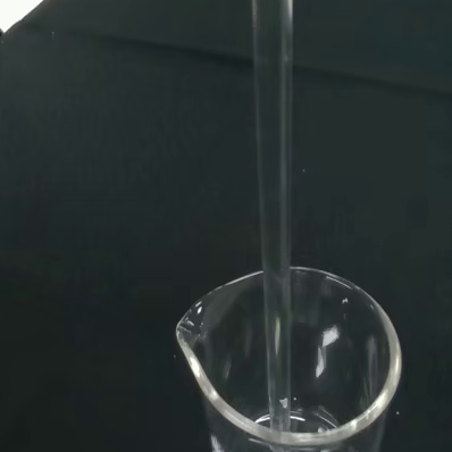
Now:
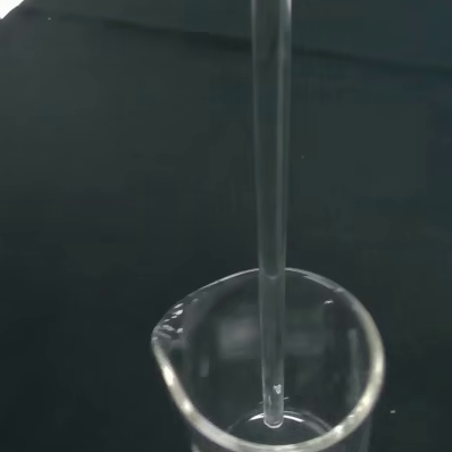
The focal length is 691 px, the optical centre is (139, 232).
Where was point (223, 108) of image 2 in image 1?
[225, 122]
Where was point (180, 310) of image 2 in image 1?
[199, 308]
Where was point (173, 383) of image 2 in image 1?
[199, 373]
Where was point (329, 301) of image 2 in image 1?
[345, 300]
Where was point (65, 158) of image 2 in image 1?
[71, 166]
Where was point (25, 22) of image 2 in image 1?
[29, 36]
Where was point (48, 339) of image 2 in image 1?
[57, 340]
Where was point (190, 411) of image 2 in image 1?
[216, 398]
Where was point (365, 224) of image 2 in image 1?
[365, 234]
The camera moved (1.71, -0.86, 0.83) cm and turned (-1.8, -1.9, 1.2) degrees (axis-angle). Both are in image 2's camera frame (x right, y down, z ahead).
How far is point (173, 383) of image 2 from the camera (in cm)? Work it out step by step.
Match in image 1: (199, 373)
Lens distortion: small
With the camera's turn undone = (199, 373) rotated by (1.8, 1.9, -1.2) degrees = (224, 349)
Disparity in x = 224 - 173 = 51 px
Pixels from centre = 224 - 139 = 85 px
Depth = (focal length * move right - pixels from centre * move ahead) / disparity = (691 * 1.71 - 85 * 0.83) / 51 = (1181.61 - 70.55) / 51 = 1111.06 / 51 = 21.8 cm
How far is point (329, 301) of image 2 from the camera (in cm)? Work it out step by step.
Match in image 1: (345, 300)
Lens distortion: small
With the camera's turn undone = (345, 300) rotated by (1.8, 1.9, -1.2) degrees = (371, 274)
Disparity in x = 371 - 329 = 42 px
Pixels from centre = 371 - 139 = 232 px
Depth = (focal length * move right - pixels from centre * move ahead) / disparity = (691 * 1.71 - 232 * 0.83) / 42 = (1181.61 - 192.56) / 42 = 989.05 / 42 = 23.5 cm
